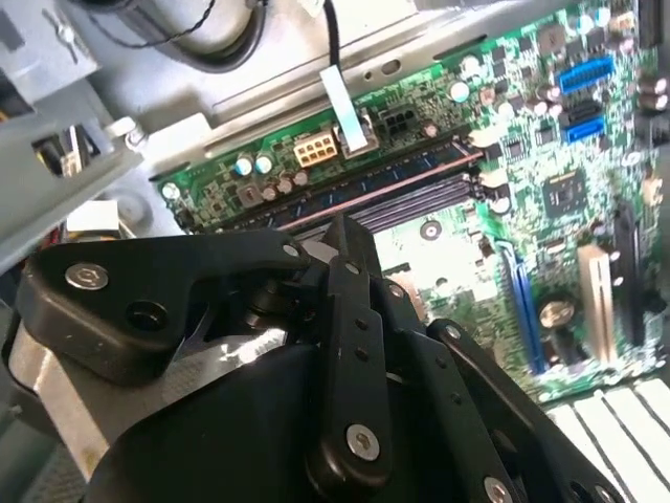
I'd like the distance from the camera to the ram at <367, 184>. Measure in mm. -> Roughly 190 mm.
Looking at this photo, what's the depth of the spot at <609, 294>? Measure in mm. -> Roughly 232 mm.
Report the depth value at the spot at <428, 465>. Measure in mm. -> Roughly 70 mm.
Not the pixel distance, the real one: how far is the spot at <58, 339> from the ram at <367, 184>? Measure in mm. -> Roughly 145 mm.
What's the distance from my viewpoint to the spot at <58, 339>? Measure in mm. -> Roughly 65 mm.
